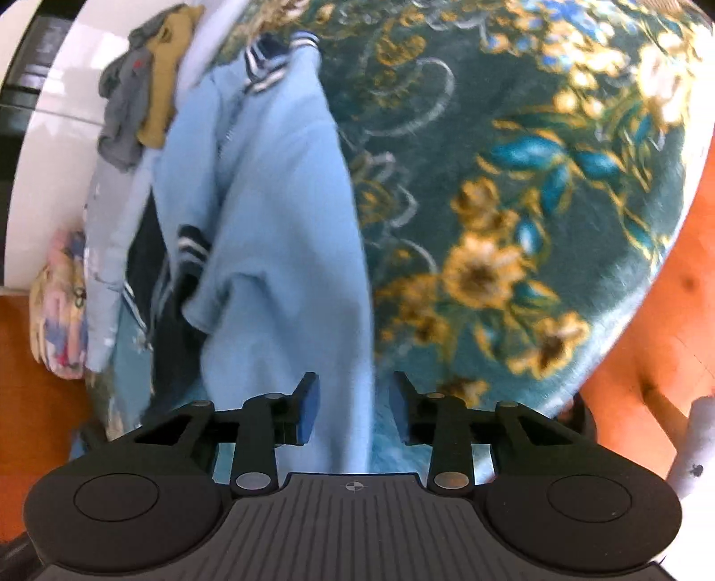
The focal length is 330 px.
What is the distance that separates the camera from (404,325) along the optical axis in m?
0.185

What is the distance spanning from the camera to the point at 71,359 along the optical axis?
0.992 meters

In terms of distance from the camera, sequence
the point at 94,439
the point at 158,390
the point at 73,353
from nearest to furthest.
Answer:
the point at 158,390, the point at 94,439, the point at 73,353

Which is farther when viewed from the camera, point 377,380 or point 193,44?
point 193,44

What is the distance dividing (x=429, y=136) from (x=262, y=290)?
0.146 meters

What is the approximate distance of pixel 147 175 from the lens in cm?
50.3

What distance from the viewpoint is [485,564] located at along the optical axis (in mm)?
36

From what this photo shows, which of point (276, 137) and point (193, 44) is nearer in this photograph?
point (276, 137)

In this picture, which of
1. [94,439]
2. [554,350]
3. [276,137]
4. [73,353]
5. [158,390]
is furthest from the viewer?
[73,353]

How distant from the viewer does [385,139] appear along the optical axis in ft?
0.647

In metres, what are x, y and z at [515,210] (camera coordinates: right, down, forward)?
(0.081, -0.048, 0.147)

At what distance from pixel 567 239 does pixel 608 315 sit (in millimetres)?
42

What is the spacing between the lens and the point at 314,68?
0.733 ft

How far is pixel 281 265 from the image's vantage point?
0.211 metres

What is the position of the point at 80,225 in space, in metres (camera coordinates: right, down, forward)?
(-1.490, -0.453, 1.356)

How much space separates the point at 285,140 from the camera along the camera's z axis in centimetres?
21.7

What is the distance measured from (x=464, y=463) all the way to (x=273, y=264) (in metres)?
0.180

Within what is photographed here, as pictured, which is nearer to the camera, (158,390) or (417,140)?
(417,140)

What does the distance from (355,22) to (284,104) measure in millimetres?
116

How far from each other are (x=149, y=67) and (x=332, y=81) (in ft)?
1.488

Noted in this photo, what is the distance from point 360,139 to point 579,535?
0.234m

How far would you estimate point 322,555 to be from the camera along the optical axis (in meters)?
0.039

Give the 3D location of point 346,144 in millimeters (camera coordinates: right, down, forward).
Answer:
(-3, -115, 218)
